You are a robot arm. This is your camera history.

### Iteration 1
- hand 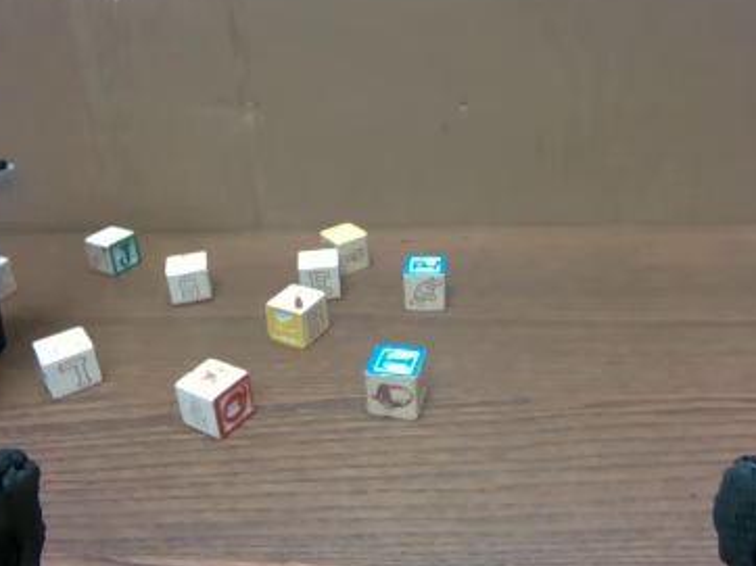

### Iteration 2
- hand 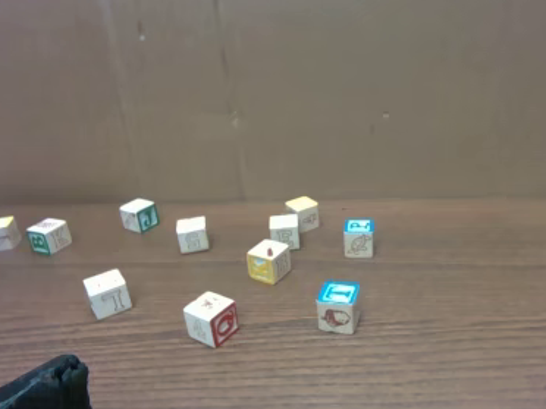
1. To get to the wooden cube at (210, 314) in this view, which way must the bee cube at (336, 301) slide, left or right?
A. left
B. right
A
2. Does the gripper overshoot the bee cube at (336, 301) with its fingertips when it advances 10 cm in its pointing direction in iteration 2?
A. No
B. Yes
A
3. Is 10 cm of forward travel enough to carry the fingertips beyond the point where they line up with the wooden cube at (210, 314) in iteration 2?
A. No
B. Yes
A
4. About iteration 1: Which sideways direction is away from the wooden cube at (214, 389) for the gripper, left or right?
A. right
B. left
A
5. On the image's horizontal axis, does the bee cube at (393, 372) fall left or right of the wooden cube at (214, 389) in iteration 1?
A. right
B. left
A
